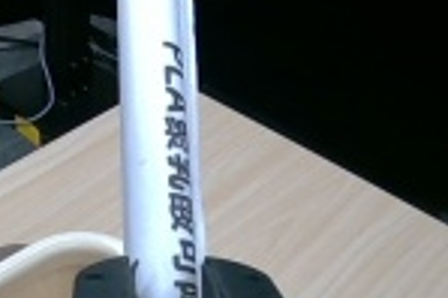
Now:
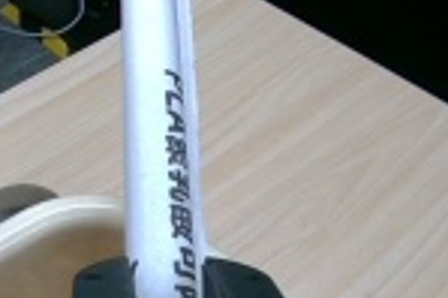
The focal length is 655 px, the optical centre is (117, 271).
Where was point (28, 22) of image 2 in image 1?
[2, 111]
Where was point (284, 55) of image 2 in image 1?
[222, 138]
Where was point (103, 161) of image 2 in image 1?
[79, 224]
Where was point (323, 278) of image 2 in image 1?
out of view
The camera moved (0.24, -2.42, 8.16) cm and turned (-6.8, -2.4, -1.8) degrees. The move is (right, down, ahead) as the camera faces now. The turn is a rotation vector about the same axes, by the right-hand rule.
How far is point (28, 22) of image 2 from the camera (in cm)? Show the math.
In image 1: (2, 111)
Lens distortion: small
Corrected for the turn = (2, 111) rotated by (6.8, 2.4, 1.8) degrees = (33, 24)
Shift in x = 33 - 28 = 5 px, too small to triangulate
Estimated depth ≈ 144.6 cm
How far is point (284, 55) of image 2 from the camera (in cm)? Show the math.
In image 1: (222, 138)
Lens distortion: small
Corrected for the turn = (222, 138) rotated by (6.8, 2.4, 1.8) degrees = (260, 57)
Shift in x = 260 - 284 = -24 px
Pixels from centre = 260 - 117 = 143 px
Depth = (focal length * move right - pixels from centre * move ahead) / shift = (655 * 0.24 - 143 * 8.16) / (-24) = (157.2 - 1166.88) / (-24) = -1009.68 / (-24) = 42.1 cm
